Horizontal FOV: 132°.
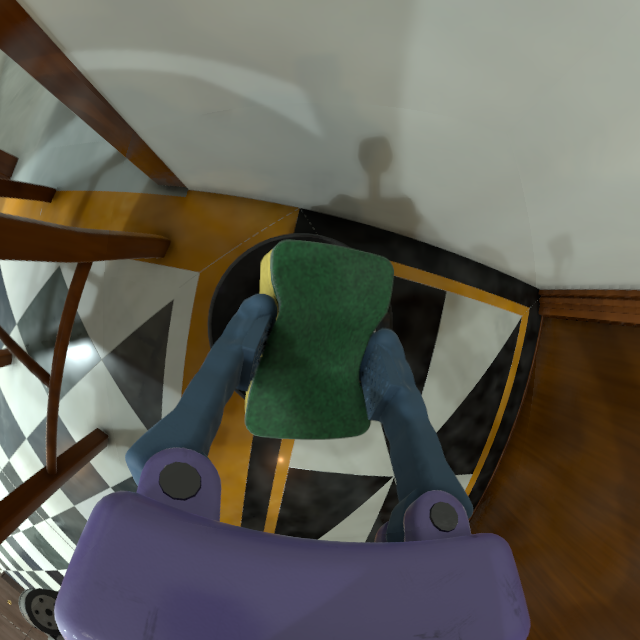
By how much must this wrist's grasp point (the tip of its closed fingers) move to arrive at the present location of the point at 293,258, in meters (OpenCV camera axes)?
(-0.012, -0.037, -0.015)

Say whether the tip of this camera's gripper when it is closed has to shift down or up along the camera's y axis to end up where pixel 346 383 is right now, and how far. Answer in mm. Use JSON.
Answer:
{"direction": "down", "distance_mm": 21}

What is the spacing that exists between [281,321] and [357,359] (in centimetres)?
4.0

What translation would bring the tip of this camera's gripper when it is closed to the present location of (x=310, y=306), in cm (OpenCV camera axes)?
(-0.4, -1.5, -1.1)

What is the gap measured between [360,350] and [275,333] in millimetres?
41

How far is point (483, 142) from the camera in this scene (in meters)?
0.151

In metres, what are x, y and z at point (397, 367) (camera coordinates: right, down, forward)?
(0.033, 0.020, 0.113)

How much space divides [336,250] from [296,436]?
0.091 metres

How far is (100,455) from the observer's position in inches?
16.11

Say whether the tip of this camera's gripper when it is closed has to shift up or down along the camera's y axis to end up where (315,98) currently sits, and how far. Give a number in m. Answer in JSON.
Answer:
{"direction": "up", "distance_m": 0.168}

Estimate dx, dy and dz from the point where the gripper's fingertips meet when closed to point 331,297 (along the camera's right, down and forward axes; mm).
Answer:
(6, -20, -7)

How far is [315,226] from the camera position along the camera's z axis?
423 mm

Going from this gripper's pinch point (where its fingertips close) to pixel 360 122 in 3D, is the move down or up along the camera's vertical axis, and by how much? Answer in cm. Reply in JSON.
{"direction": "up", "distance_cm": 16.2}

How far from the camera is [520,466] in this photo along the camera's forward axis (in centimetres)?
43.2

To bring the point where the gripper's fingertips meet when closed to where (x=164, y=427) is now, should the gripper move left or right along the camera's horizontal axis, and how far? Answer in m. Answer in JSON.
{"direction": "left", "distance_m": 0.038}

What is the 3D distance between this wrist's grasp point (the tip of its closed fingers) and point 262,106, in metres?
0.188

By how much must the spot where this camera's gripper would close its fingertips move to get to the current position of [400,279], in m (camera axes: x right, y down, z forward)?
(0.134, -0.076, 0.307)

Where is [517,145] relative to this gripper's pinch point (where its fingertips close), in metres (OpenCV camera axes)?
(0.143, -0.136, 0.000)

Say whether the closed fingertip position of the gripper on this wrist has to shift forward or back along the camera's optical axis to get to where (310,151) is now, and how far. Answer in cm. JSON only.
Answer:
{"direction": "forward", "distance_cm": 10.1}

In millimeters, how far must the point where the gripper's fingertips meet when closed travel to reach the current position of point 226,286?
128
